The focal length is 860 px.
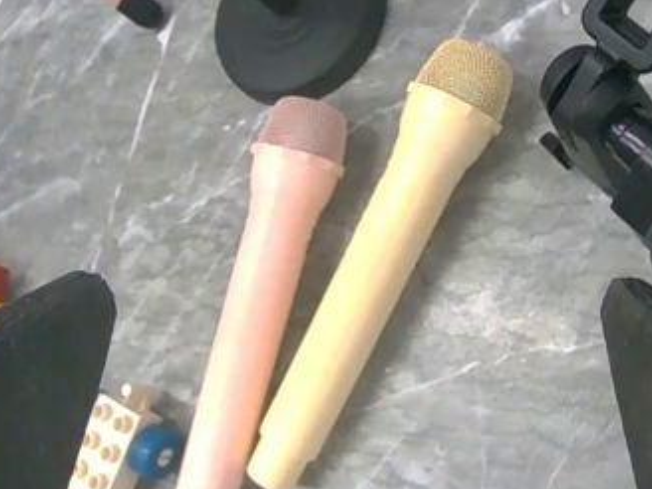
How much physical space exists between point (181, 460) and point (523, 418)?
0.19 m

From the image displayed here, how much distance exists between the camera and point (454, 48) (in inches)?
15.89

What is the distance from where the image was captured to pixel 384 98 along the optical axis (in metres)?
0.47

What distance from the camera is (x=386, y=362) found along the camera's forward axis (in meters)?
0.43

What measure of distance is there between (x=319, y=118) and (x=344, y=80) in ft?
0.17

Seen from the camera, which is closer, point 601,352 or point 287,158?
point 601,352

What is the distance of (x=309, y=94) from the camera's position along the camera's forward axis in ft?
1.59

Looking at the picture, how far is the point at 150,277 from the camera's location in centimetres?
51.9

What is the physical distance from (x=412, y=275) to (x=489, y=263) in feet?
0.13

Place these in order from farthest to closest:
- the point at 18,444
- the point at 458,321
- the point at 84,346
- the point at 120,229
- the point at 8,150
1. the point at 8,150
2. the point at 120,229
3. the point at 458,321
4. the point at 84,346
5. the point at 18,444

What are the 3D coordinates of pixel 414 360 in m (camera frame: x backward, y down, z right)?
(-0.424, 0.056, 0.044)

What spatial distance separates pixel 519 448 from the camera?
15.35 inches

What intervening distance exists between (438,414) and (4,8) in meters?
0.45

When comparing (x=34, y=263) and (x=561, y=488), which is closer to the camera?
(x=561, y=488)

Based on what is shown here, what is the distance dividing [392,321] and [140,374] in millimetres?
160

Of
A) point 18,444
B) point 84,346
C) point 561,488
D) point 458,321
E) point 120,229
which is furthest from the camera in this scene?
point 120,229

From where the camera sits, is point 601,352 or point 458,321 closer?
point 601,352

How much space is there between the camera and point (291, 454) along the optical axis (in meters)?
0.42

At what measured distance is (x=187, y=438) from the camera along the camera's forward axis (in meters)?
0.45

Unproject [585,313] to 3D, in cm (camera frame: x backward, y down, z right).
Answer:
(-38.8, 3.1, 11.8)

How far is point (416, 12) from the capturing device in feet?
1.53

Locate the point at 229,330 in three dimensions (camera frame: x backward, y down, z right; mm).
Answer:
(-441, 43, -47)

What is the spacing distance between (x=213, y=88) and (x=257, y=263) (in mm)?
142
